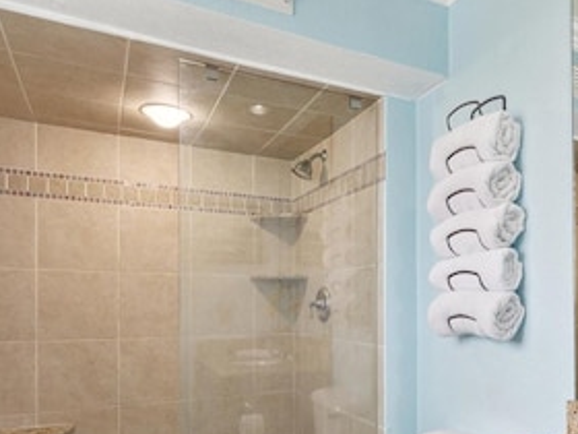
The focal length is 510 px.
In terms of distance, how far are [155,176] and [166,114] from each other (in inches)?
19.2

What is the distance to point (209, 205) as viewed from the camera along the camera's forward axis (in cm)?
215

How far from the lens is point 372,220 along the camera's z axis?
221cm

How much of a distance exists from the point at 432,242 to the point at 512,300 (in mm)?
425

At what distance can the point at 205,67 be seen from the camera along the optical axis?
213cm

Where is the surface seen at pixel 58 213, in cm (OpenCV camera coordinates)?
(-115, 3, 302)

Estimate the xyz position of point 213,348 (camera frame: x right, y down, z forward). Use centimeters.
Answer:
(-28, 54, 210)

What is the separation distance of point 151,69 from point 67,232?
113cm

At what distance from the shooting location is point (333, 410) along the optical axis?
2.12 metres

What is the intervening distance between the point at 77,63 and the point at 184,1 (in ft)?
2.50

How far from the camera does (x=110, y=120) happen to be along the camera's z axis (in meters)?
2.97

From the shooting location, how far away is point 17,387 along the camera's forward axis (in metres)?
2.81

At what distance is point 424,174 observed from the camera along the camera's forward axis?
85.6 inches

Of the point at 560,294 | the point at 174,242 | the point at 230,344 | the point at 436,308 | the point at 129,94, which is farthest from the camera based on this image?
the point at 174,242

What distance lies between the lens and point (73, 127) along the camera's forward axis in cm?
309

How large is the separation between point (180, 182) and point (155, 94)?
2.12 ft

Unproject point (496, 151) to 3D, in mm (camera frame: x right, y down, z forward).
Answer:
(665, -201, 1569)

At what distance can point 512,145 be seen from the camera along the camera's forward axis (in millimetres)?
1576

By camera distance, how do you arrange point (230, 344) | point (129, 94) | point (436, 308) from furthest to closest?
point (129, 94) > point (230, 344) > point (436, 308)

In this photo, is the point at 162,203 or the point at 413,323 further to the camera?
the point at 162,203

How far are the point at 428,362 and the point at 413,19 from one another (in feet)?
4.43

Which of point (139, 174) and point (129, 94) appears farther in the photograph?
point (139, 174)

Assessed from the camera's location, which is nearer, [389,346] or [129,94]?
[389,346]
